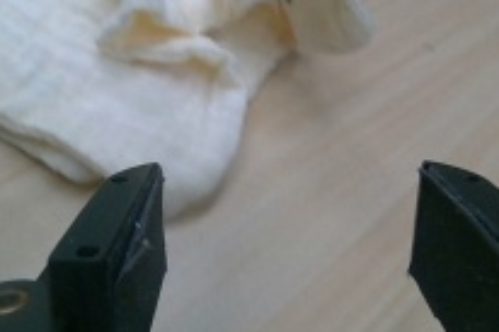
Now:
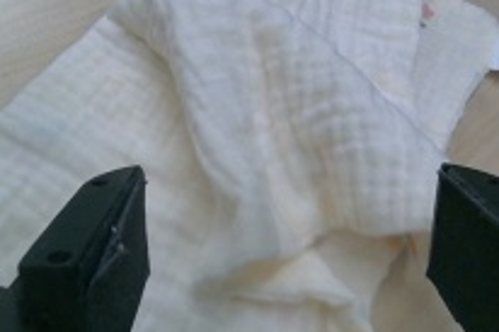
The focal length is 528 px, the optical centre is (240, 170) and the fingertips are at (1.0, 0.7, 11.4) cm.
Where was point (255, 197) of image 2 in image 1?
out of view
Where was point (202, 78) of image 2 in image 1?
out of view
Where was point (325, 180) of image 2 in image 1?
out of view
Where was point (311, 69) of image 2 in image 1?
out of view
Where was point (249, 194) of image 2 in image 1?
out of view
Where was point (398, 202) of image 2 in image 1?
out of view
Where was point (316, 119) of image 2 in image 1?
out of view
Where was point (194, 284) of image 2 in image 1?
[99, 50]
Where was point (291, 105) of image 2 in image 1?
out of view
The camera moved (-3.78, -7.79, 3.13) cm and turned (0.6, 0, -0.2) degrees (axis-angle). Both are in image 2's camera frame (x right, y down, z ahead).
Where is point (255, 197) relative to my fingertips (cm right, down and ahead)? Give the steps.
Same point in image 1: out of view, so can't triangulate
Estimated depth ≈ 16.6 cm
Right of the camera = (x - centre x) · depth / focal length = (255 - 240) · 16.6 / 528 = 0.5 cm
Down from the camera = (y - centre y) · depth / focal length = (197 - 170) · 16.6 / 528 = 0.8 cm
Offset = (right, down, depth) - fingertips = (0.5, 0.8, 16.6) - (1.0, 0.7, 11.4) = (-0.5, 0.1, 5.2) cm
Would the fingertips close on that exact spot? no
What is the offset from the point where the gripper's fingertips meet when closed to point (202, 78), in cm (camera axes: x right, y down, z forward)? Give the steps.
Same point in image 1: out of view, so can't triangulate
Estimated depth ≈ 18.2 cm
Right of the camera = (x - centre x) · depth / focal length = (202 - 240) · 18.2 / 528 = -1.3 cm
Down from the camera = (y - centre y) · depth / focal length = (78 - 170) · 18.2 / 528 = -3.2 cm
Offset = (right, down, depth) - fingertips = (-1.3, -3.2, 18.2) - (1.0, 0.7, 11.4) = (-2.3, -3.9, 6.8) cm
Would the fingertips close on that exact spot? no
